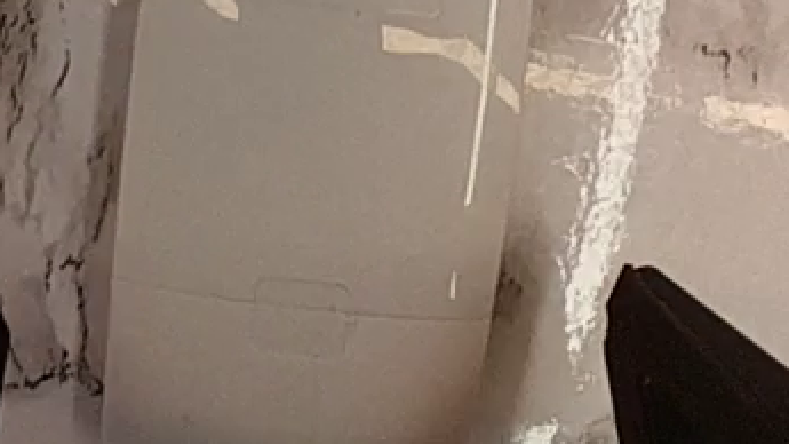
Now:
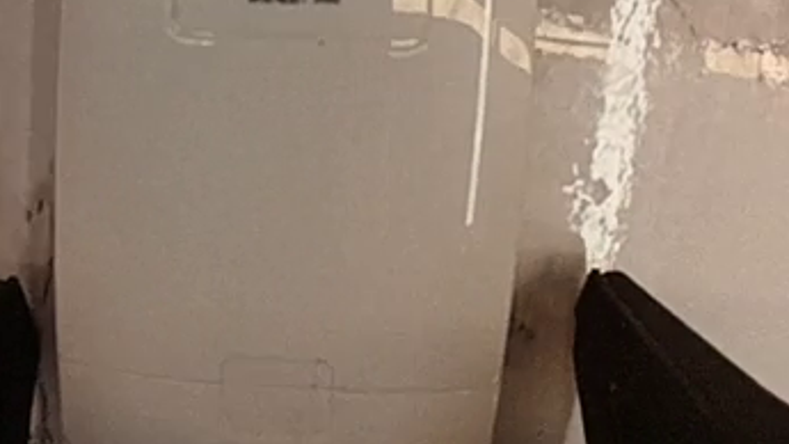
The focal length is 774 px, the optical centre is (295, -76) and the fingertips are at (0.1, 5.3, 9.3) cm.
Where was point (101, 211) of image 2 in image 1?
[165, 145]
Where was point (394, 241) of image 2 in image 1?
[408, 182]
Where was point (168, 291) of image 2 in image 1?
[215, 217]
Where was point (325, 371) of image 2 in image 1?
[343, 296]
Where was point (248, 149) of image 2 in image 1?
[291, 97]
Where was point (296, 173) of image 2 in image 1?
[331, 118]
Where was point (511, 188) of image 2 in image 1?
[505, 143]
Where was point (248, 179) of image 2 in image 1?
[289, 122]
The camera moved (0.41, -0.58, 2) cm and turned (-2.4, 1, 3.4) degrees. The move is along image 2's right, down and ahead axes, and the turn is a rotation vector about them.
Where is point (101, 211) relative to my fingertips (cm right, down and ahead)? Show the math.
Same point in image 1: (165, 145)
Lens distortion: too large to triangulate
Depth by eye ≈ 8.3 cm
Right of the camera ≈ -2.2 cm
Down from the camera ≈ 3.3 cm
Offset = (right, down, depth) − fingertips = (-2.2, 3.3, 8.3) − (0.1, 5.3, 9.3) = (-2.3, -2.0, -1.0) cm
Would the fingertips close on that exact spot? no
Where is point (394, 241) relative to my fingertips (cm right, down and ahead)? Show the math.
Same point in image 1: (408, 182)
Lens distortion: large, but it has little effect on this depth
Without the rotation = (408, 182) rotated by (2.4, -1, -3.4) degrees = (407, 139)
Shift in y = 139 − 241 = -102 px
Pixels from centre = 139 − (-76) = 215 px
Depth = (focal length × move down − pixels from centre × move ahead) / shift = (774 × (-0.58) − 215 × 2) / (-102) = (-448.92 − 430) / (-102) = -878.92 / (-102) = 8.6 cm
Right of the camera ≈ 1.2 cm
Down from the camera ≈ 3.8 cm
Offset = (right, down, depth) − fingertips = (1.2, 3.8, 8.6) − (0.1, 5.3, 9.3) = (1.1, -1.5, -0.7) cm
Would the fingertips close on that exact spot? maybe
